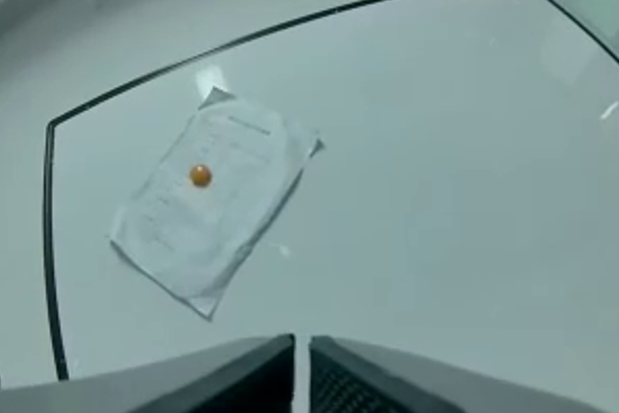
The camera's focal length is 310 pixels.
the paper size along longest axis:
30 centimeters
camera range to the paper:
42 centimeters
